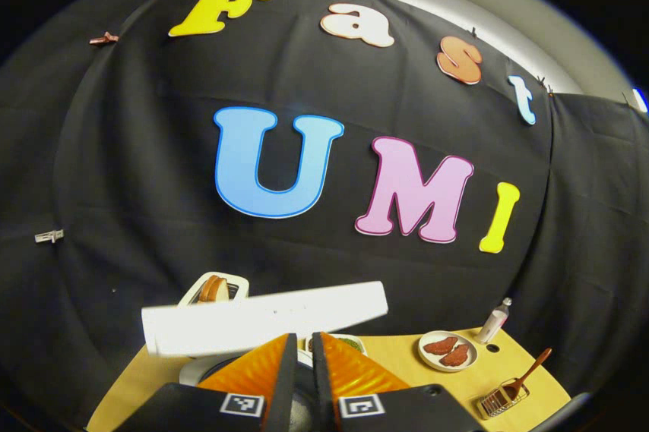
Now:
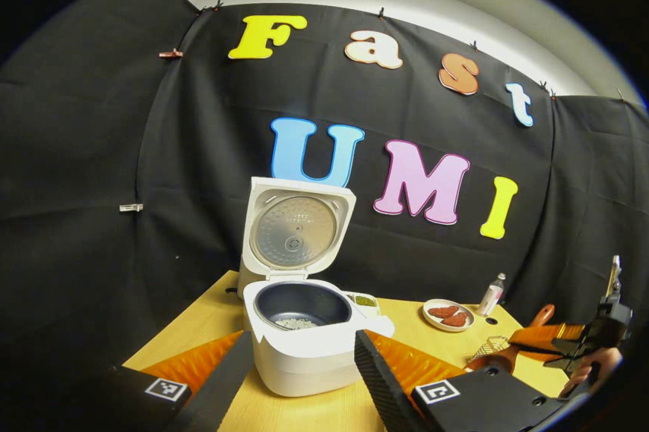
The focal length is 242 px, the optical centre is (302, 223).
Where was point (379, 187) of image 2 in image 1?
[363, 200]
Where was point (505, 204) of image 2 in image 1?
[506, 214]
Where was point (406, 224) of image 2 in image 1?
[396, 246]
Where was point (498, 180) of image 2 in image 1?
[501, 186]
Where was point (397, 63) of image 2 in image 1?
[388, 41]
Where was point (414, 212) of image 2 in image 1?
[406, 230]
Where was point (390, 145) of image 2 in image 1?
[378, 143]
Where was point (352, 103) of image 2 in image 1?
[328, 88]
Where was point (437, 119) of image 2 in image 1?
[435, 112]
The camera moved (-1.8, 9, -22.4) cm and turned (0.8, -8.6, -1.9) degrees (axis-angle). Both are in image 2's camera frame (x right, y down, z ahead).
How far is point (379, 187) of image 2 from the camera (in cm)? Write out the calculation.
In image 1: (363, 200)
Lens distortion: too large to triangulate
Depth by eye ≈ 81.2 cm
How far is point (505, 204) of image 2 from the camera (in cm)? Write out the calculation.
In image 1: (506, 214)
Lens distortion: too large to triangulate
Depth by eye ≈ 76.8 cm
